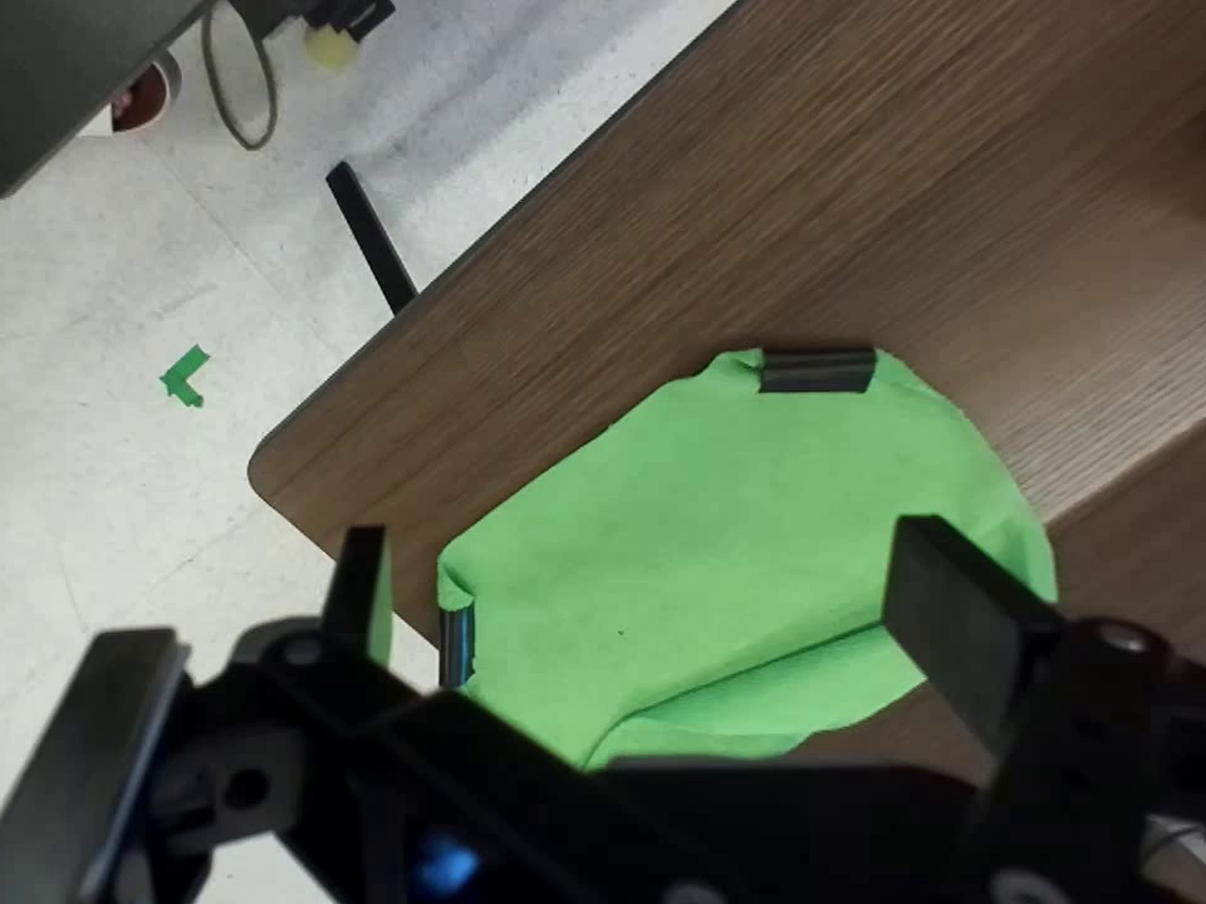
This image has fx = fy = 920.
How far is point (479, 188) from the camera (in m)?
1.093
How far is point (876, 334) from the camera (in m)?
0.428
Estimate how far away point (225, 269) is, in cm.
113.4
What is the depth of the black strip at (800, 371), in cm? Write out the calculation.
Actual size ≈ 5.2 cm
Endpoints: (761, 371), (873, 371)
Size in pixels = 873 - 761 = 112 px
Depth = focal length · actual size / size in pixels = 920 · 5.2 / 112 = 42.7 cm
